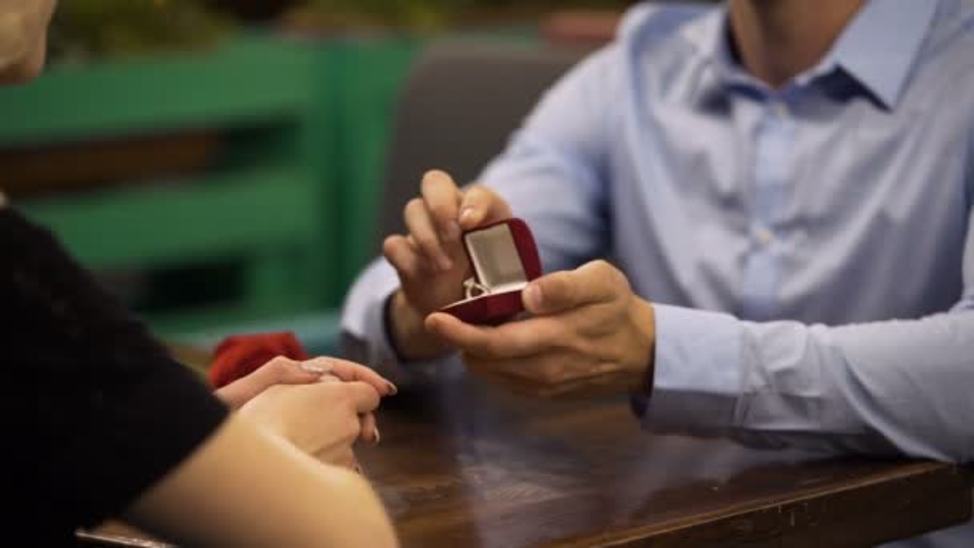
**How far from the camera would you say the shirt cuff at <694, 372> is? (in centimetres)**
The camera is 175.8 cm from the shirt cuff at <694, 372>.

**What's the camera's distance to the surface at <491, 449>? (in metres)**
Close to 1.742 m.

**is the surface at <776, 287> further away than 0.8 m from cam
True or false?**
True

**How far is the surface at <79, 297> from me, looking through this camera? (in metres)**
1.352 m or so.

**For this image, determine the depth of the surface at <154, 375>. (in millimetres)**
Its depth is about 1355 mm.

